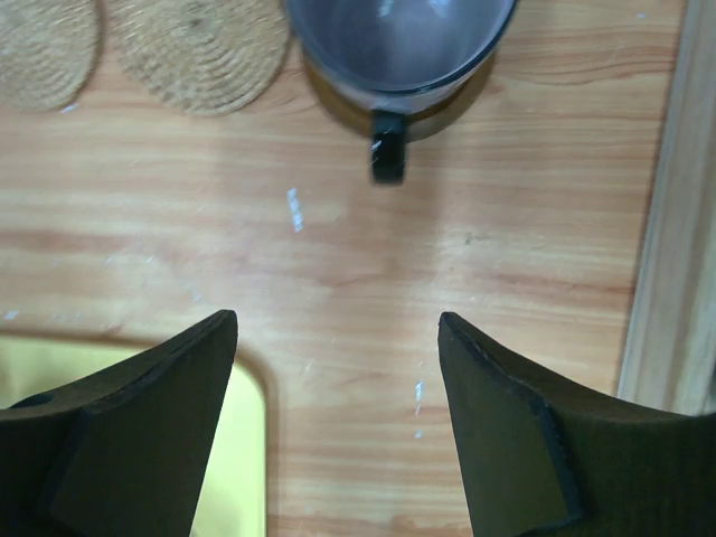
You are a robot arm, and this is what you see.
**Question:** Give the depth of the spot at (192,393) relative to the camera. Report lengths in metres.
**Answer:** approx. 0.110 m

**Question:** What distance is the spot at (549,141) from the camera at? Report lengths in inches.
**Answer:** approx. 9.8 in

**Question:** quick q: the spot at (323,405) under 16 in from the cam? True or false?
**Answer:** true

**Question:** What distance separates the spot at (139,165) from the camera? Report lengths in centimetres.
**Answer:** approx. 27.4 cm

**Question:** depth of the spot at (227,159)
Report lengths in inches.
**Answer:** approx. 10.5 in

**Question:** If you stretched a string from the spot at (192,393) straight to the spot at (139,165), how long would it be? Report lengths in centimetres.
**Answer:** approx. 21.3 cm

